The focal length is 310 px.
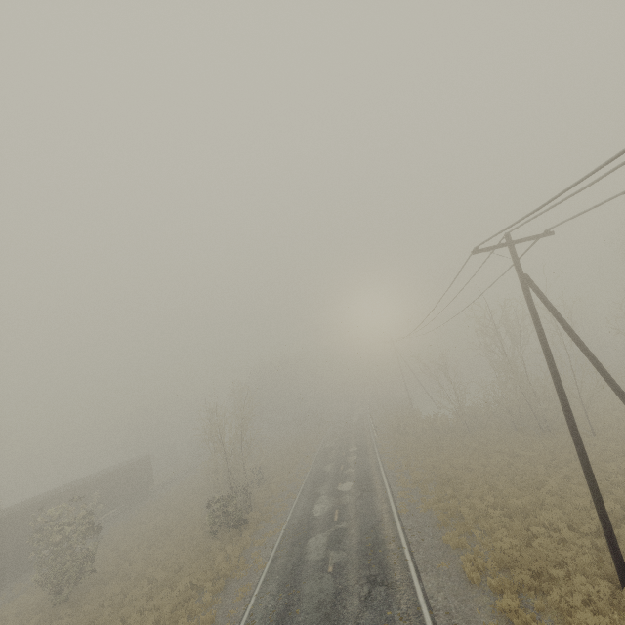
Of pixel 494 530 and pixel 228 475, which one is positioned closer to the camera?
pixel 494 530

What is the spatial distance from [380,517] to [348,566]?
15.3ft

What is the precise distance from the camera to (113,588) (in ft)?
59.0

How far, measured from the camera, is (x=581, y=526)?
42.4 feet

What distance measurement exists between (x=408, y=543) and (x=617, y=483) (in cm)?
1092

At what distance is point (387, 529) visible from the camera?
1684 centimetres

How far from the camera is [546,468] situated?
19.6 metres

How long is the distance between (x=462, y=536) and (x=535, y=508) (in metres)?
3.76

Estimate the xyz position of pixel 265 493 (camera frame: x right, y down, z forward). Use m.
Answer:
(-4.28, 16.39, 28.27)

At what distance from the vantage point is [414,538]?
1568 centimetres

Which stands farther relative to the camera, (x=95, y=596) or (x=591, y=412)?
(x=591, y=412)

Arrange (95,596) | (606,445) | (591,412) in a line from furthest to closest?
(591,412) > (606,445) > (95,596)

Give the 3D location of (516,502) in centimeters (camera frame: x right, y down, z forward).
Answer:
(1027, 958, 1576)

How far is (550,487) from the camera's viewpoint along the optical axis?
53.9 feet

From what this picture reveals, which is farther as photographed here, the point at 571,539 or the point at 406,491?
the point at 406,491

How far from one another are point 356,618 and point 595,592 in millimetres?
7785

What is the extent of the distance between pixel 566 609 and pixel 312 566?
10.1m

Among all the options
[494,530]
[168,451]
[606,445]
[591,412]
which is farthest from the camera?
[168,451]
